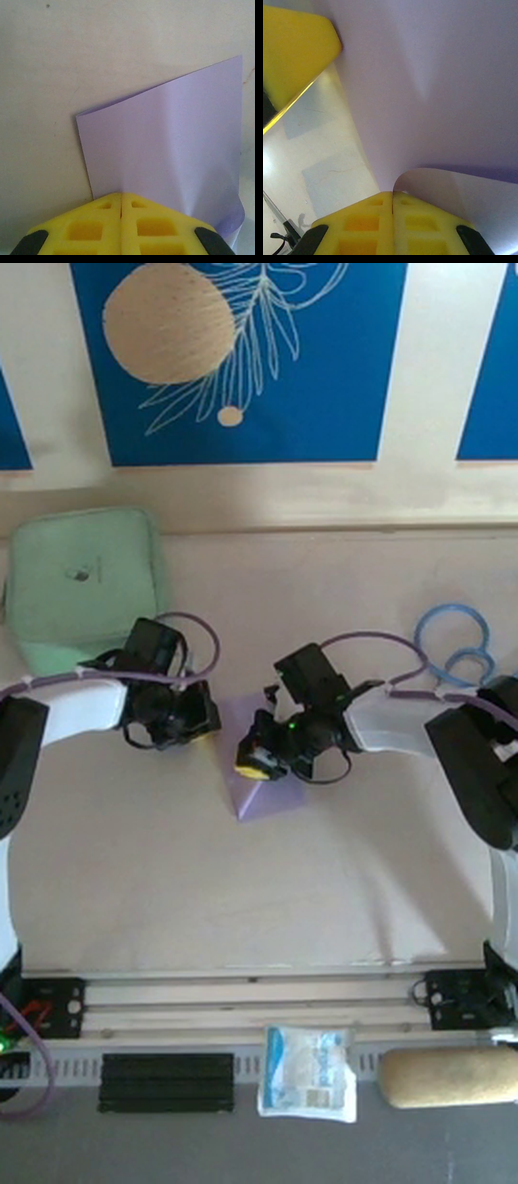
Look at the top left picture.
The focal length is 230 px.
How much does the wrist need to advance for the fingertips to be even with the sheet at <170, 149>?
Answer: approximately 2.0 centimetres
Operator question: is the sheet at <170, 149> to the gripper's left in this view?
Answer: no
